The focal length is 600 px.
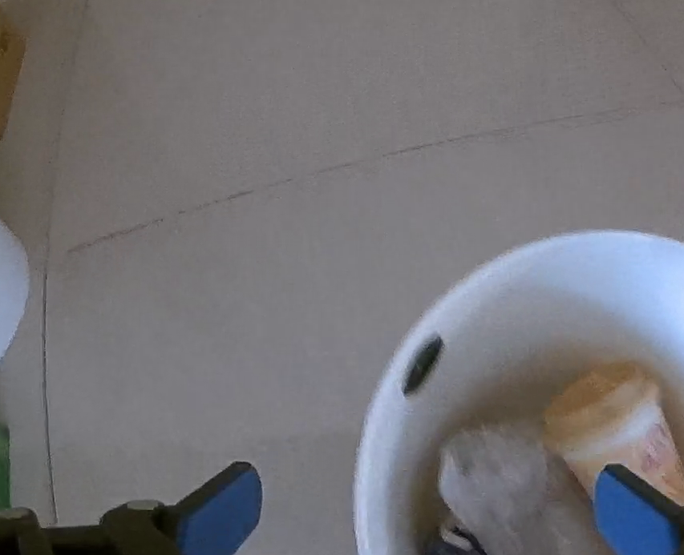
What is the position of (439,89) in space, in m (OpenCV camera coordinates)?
(0.097, -0.199, 0.597)

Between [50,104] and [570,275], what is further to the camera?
[50,104]

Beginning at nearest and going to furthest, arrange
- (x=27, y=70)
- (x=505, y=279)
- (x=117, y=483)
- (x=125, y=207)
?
(x=505, y=279), (x=117, y=483), (x=125, y=207), (x=27, y=70)

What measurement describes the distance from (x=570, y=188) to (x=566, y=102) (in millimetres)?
113

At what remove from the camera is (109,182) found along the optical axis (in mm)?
602

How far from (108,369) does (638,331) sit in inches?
17.09

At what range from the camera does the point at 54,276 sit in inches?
22.04

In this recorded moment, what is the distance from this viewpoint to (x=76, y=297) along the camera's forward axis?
0.544 m

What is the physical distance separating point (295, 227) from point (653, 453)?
0.357m

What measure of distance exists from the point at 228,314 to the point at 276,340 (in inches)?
2.04

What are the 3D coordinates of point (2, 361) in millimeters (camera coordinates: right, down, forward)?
(-352, 76, 532)

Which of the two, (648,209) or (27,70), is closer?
(648,209)

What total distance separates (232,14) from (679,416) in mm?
665

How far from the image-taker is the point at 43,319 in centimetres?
54.0

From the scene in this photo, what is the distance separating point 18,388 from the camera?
51.5cm

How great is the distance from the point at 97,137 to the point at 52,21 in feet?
1.027

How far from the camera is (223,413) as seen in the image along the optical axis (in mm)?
474

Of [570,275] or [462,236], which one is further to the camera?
[462,236]

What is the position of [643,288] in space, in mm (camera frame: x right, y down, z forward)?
(161, 4, 291)

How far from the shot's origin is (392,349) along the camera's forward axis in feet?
1.565

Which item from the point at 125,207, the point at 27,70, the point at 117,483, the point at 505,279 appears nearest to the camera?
the point at 505,279

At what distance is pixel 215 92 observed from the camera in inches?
25.02

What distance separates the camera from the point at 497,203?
52.9cm
